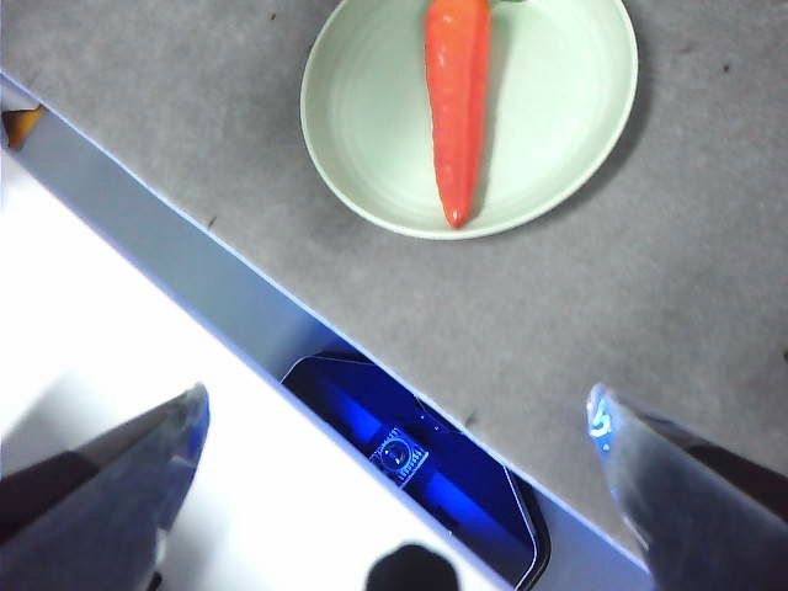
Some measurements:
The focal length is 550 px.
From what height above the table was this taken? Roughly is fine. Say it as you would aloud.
Thirty-two centimetres
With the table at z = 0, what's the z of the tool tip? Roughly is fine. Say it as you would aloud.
Nineteen centimetres
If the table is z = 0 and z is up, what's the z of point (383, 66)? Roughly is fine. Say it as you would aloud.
Zero centimetres
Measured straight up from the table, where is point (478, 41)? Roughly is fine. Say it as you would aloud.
Two centimetres
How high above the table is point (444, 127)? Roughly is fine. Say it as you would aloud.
Two centimetres
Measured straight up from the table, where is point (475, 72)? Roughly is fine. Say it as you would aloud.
Two centimetres
